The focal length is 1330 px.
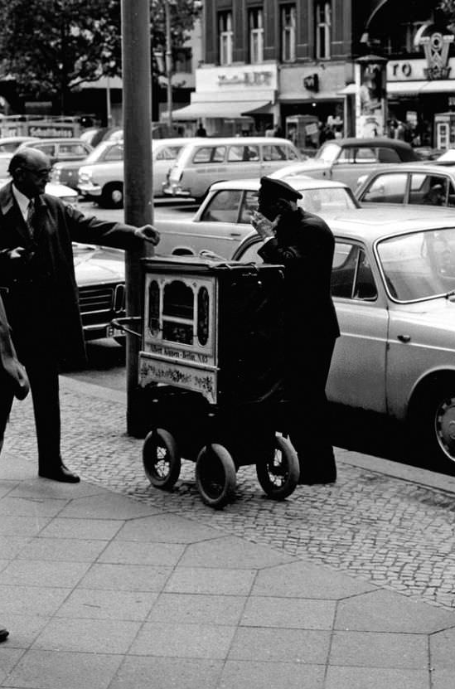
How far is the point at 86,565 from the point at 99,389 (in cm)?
476

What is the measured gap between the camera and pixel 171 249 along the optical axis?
14783 mm

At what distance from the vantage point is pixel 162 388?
7.57 m

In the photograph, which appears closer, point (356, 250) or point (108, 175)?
point (356, 250)

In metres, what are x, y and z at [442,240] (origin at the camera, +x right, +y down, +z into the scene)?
(1.51, -0.72, 9.25)

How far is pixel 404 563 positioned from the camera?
6109 mm

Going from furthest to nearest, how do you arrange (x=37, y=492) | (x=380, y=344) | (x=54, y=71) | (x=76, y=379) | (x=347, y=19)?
(x=54, y=71) > (x=347, y=19) > (x=76, y=379) > (x=380, y=344) > (x=37, y=492)

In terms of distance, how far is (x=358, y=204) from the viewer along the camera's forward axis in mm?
15798

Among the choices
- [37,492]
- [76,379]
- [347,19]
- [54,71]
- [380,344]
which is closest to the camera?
[37,492]

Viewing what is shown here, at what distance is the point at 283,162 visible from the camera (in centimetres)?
3196

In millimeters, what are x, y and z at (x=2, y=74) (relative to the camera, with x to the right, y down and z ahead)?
(-10567, -12710, 62172)

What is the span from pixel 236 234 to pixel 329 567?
8.87m

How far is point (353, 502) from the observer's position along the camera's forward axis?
7209 mm

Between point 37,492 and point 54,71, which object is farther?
point 54,71

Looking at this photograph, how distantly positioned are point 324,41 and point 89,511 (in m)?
48.8

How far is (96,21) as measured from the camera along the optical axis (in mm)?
61901

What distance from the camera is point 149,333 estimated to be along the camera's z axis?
295 inches

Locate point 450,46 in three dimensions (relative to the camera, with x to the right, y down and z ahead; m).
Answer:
(8.09, -10.82, 47.87)

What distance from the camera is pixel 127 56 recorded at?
841 centimetres

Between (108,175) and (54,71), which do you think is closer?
(108,175)

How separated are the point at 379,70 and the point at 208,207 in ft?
87.8

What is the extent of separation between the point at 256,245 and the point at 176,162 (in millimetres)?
22315

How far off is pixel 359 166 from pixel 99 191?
8956mm
